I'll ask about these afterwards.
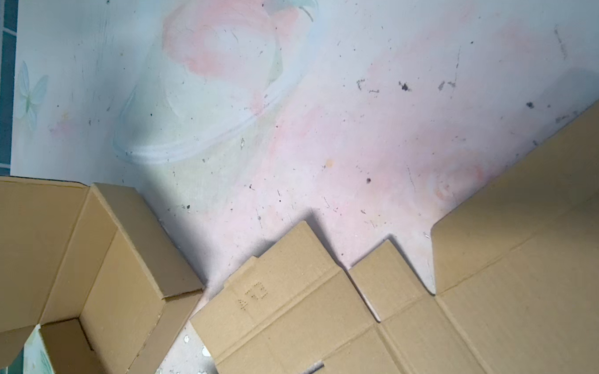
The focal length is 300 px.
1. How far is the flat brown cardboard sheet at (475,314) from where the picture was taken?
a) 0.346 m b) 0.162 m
b
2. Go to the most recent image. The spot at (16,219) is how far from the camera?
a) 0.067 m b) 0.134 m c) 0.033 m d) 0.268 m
d
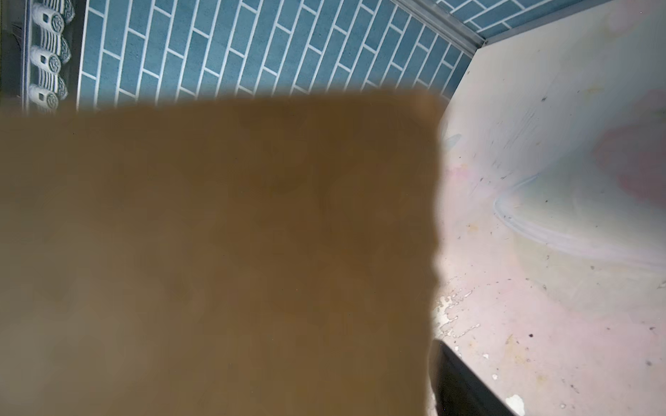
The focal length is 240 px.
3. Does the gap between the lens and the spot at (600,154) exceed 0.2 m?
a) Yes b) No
a
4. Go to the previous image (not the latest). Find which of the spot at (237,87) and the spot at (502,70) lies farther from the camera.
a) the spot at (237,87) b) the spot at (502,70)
a
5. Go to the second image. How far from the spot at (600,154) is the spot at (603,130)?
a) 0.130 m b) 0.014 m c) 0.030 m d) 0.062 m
c
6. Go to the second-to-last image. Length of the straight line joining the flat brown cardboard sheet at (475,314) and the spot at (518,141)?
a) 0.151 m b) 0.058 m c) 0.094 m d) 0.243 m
c
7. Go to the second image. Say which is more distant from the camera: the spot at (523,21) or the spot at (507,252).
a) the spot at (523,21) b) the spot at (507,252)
a
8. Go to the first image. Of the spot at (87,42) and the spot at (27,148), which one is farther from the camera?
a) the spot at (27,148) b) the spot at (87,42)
a
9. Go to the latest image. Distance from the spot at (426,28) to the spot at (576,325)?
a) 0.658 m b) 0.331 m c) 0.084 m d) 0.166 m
a
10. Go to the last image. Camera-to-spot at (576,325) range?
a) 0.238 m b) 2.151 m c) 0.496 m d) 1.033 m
a
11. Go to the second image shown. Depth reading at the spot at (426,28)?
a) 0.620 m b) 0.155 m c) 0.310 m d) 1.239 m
a
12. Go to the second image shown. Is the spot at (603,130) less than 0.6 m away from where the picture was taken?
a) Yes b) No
a
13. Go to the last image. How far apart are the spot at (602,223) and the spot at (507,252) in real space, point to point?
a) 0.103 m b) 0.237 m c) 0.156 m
a
